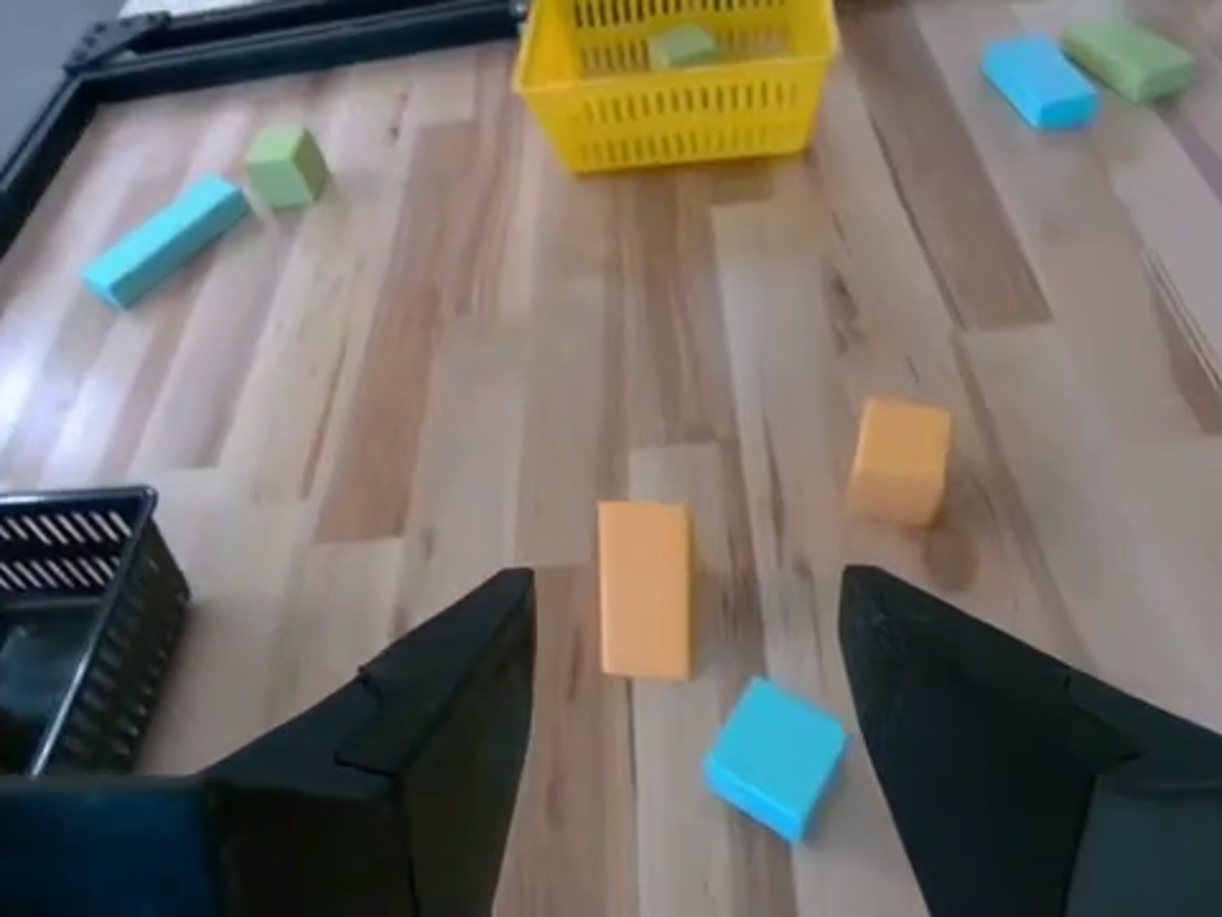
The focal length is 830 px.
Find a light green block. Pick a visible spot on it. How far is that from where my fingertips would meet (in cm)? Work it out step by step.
Where the fingertips would meet: at (701, 611), depth: about 11.0 cm
Light green block: at (288, 169), depth: about 44.1 cm
Ahead = object depth - fingertip depth = 44.1 - 11.0 = 33.1 cm
Right of the fingertips: about -19.0 cm
Down from the fingertips: about -17.9 cm
Distance = sqrt(ahead^2 + right^2 + down^2) = sqrt(33.1^2 + (-19.0)^2 + (-17.9)^2) = 42.2 cm
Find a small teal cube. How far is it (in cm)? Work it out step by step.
Location: (780, 747)
Opposite edges: (746, 812), (806, 702)
Size in pixels = sqrt((806 - 746)^2 + (812 - 702)^2) = 125 px
Physical size: about 3.4 cm
Distance from the camera = focal length * physical size / size in pixels = 830 * 3.4 / 125 = 22.6 cm
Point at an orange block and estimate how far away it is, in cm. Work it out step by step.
Location: (645, 531)
Opposite edges: (645, 503), (645, 676)
Size in pixels = 676 - 503 = 173 px
Physical size: about 5.7 cm
Distance from the camera = focal length * physical size / size in pixels = 830 * 5.7 / 173 = 27.3 cm
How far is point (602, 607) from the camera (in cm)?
26.8
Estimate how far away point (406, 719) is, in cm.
6.6
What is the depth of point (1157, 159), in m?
0.377
